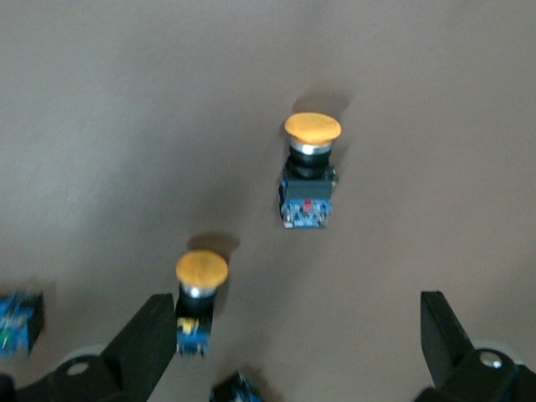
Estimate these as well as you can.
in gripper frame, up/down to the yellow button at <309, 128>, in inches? up 2.3
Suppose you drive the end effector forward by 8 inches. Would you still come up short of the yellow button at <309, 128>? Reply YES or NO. NO.
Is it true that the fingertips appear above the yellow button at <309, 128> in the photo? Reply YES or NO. NO.
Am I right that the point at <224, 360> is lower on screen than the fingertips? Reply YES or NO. YES.
